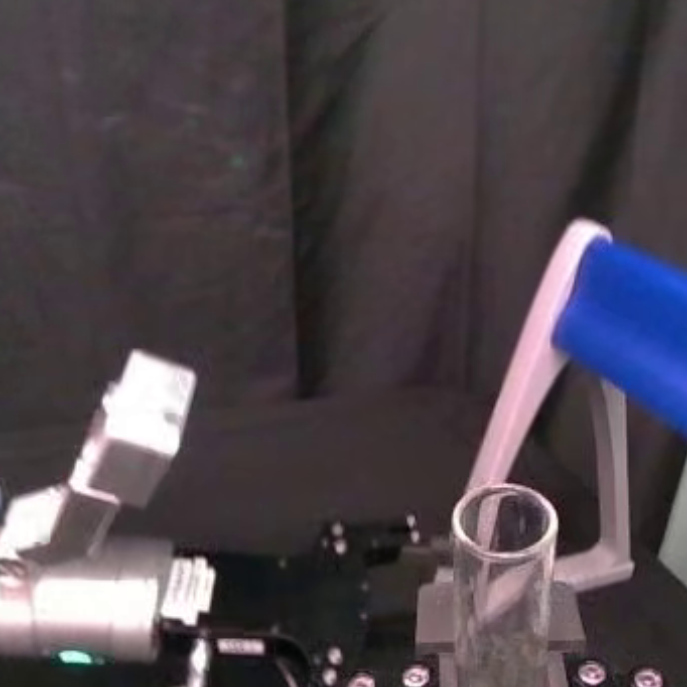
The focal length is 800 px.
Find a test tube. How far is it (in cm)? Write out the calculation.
Location: (502, 520)
Endpoints: (456, 626), (546, 626)
Apparent size = 546 - 456 = 90 px
Actual size ≈ 1.6 cm
Depth = focal length * actual size / apparent size = 800 * 1.6 / 90 = 14.2 cm
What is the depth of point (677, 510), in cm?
103.0
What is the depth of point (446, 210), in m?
0.802
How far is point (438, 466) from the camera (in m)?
0.732
